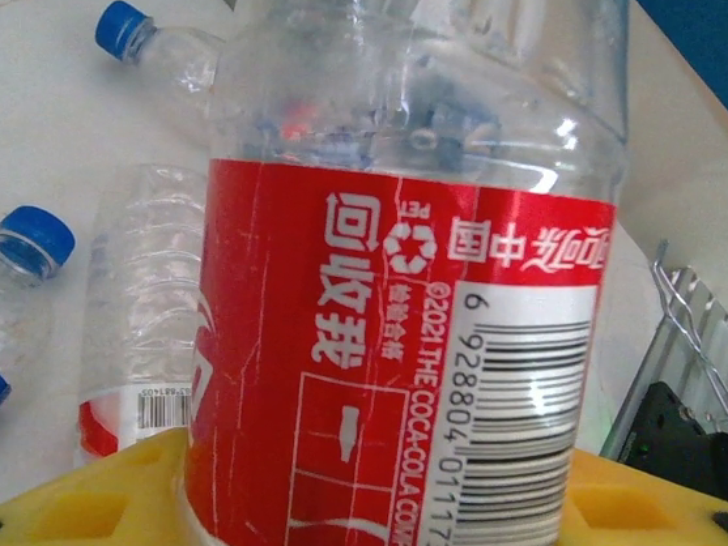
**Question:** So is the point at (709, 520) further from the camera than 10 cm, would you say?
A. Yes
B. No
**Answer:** B

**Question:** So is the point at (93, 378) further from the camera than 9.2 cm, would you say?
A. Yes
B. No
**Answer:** A

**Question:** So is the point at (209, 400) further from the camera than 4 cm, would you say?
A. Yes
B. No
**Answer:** A

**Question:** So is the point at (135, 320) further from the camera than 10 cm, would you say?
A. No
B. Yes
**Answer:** B

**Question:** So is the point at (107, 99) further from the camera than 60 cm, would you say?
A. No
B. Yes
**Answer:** A

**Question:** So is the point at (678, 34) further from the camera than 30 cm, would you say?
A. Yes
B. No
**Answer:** A

